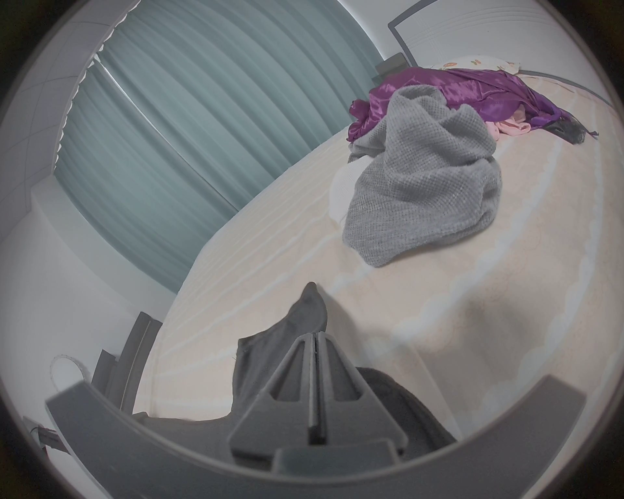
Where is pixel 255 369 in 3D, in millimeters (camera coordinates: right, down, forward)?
(-57, 121, 144)

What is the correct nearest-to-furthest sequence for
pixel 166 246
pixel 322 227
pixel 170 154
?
pixel 322 227
pixel 170 154
pixel 166 246

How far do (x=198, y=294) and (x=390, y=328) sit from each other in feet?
1.863

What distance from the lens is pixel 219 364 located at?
20.7 cm

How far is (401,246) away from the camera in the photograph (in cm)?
12.7

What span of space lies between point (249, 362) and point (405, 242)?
0.193 m

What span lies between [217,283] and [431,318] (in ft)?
1.560

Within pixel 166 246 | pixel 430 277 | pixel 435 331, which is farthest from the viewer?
pixel 166 246

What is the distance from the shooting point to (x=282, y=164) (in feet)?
3.882

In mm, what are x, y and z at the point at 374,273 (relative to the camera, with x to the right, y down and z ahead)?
(61, 23, 159)

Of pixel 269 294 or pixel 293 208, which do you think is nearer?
pixel 269 294

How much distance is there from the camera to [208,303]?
373mm

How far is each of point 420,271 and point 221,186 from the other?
147.1 cm

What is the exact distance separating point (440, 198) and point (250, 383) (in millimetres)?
243

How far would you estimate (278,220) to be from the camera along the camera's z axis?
42.7 cm

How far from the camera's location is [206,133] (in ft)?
3.179

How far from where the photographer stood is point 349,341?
13.2 centimetres

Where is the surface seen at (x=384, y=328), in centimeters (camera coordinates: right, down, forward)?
(5.8, 6.3, 12.0)

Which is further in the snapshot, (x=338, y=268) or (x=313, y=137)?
(x=313, y=137)

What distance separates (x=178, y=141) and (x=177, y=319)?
1.321 meters

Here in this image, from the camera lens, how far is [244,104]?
90.5 cm

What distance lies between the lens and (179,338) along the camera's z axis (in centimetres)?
36.6

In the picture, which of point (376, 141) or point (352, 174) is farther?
point (352, 174)
